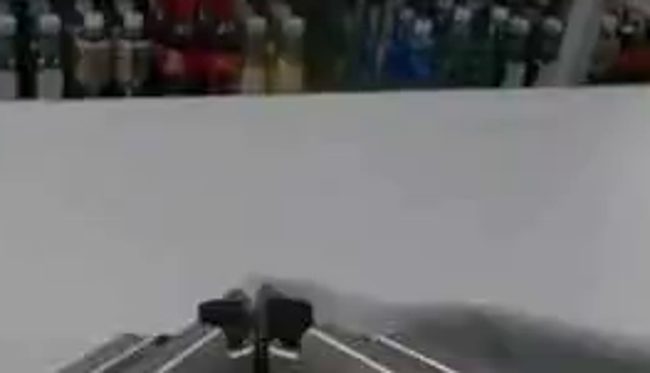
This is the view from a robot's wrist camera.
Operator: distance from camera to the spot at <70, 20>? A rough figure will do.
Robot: Depth: 129 cm.
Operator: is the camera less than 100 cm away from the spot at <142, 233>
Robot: yes
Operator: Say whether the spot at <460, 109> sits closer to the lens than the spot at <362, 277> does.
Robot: no
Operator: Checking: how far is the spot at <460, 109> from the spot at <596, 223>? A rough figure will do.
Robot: roughly 16 cm
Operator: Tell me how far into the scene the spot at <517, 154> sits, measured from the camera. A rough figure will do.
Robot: Looks like 61 cm.
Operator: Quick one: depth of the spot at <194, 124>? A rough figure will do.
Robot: It's 56 cm away.
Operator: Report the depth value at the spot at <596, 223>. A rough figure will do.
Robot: 54 cm, roughly.
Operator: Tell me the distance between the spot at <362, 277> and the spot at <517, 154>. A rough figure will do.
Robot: Just about 22 cm.
